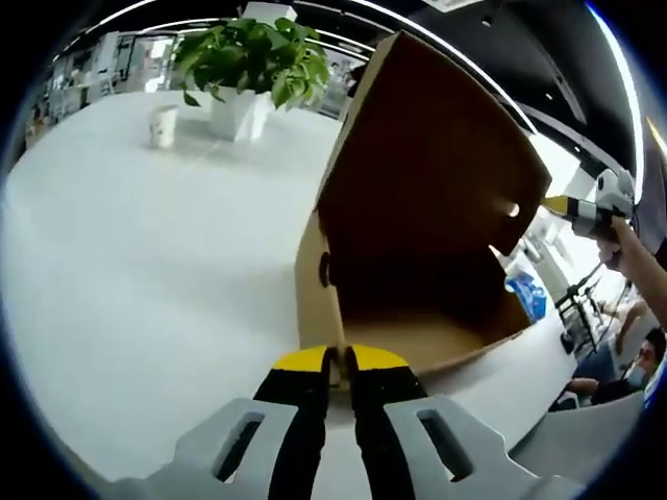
- How far away does the brown cardboard shoe box at (314, 280) sit from the point where this was shot?
- 6.4 inches
- Which is closer to the camera if you compare the surface at (448, 125) and the surface at (235, 256)?
- The surface at (448, 125)
- Let me know the depth of the surface at (514, 185).
- 8.6 inches
